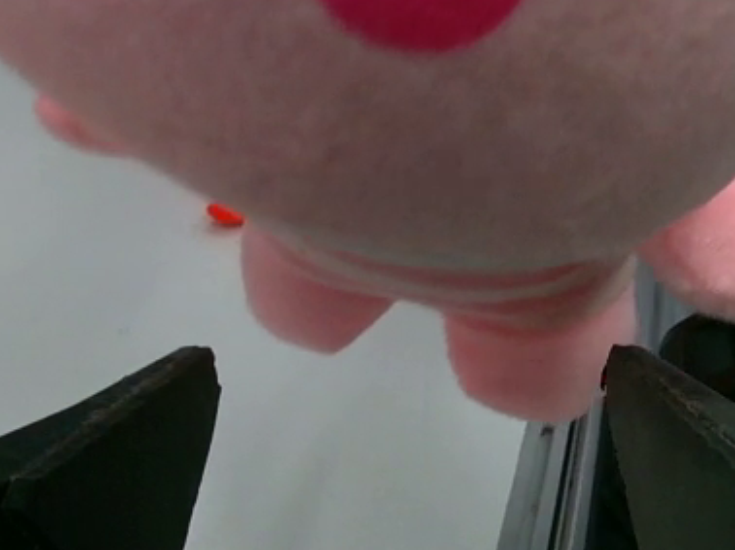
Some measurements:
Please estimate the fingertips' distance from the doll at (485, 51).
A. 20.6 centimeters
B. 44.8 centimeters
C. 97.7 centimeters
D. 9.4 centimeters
D. 9.4 centimeters
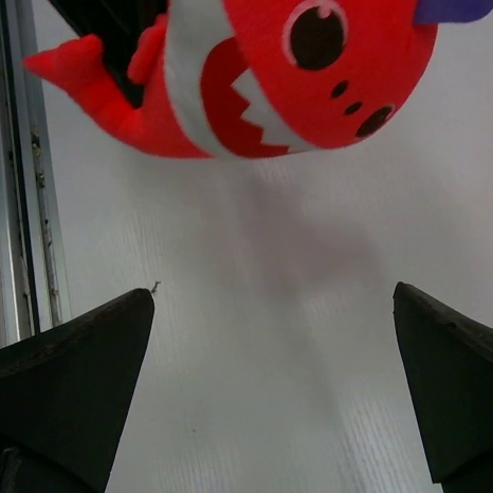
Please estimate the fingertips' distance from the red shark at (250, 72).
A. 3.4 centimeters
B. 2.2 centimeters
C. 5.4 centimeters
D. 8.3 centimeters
D. 8.3 centimeters
